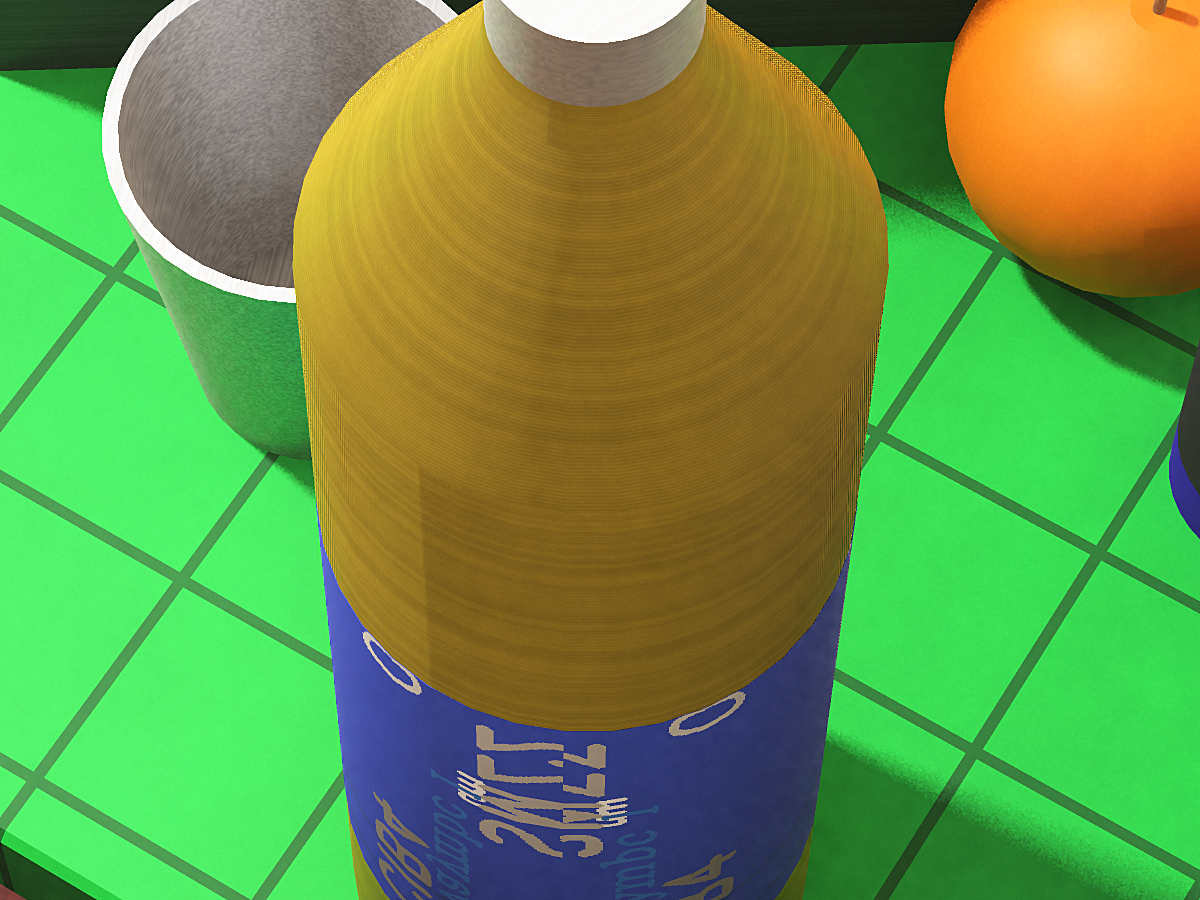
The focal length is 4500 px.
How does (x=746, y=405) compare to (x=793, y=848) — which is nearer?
(x=746, y=405)

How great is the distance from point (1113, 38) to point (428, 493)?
26.7 cm

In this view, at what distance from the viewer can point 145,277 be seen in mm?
927

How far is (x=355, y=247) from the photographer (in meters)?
0.64

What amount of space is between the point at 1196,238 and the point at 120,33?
0.23 meters

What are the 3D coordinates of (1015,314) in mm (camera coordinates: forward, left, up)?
(925, -85, 28)

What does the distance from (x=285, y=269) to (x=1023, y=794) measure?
0.611 feet

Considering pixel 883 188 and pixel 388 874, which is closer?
pixel 388 874

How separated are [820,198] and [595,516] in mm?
56

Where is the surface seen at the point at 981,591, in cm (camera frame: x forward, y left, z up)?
(89.6, -7.6, -2.8)

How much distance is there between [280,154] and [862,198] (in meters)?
0.27

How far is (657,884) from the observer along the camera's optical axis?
774mm

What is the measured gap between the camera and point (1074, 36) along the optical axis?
875mm

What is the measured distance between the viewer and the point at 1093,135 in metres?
0.87

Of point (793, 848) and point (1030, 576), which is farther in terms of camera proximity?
point (1030, 576)

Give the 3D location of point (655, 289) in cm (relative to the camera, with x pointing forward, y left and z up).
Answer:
(62.4, -0.8, 2.2)

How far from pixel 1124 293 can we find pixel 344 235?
290 mm

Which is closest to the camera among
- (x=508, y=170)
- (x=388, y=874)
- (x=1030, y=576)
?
(x=508, y=170)

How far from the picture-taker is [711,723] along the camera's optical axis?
721 millimetres

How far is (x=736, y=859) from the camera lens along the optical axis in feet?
2.57

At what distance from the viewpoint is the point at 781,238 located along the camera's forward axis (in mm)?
634

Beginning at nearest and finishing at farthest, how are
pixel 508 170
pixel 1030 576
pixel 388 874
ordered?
pixel 508 170 < pixel 388 874 < pixel 1030 576

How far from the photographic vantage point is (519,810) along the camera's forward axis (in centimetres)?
74.4
